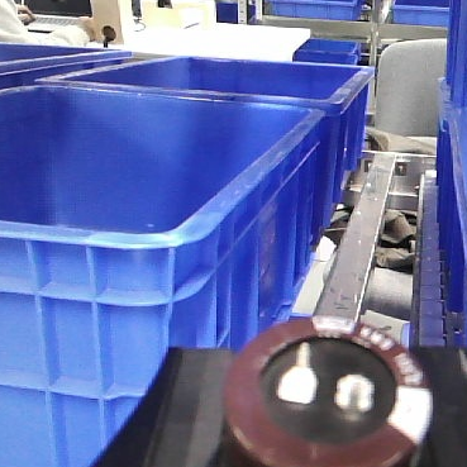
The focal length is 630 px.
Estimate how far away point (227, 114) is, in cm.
64.8
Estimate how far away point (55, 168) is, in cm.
68.5
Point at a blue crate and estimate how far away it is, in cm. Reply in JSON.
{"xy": [55, 353], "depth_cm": 28.7}
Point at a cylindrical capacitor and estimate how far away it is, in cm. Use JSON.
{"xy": [329, 406], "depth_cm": 8.5}
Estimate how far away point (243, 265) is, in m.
0.37
